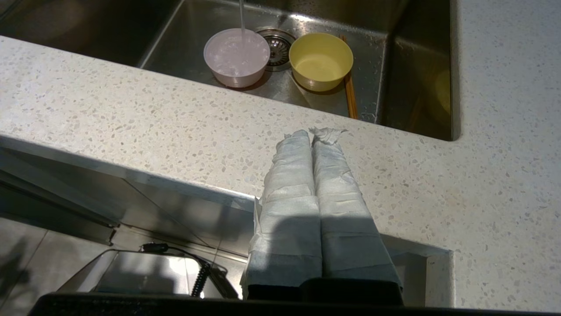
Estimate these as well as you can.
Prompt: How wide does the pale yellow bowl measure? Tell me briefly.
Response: Just about 117 millimetres.

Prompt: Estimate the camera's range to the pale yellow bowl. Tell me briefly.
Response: That's 567 millimetres.

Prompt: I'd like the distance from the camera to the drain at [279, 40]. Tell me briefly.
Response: 597 millimetres from the camera.

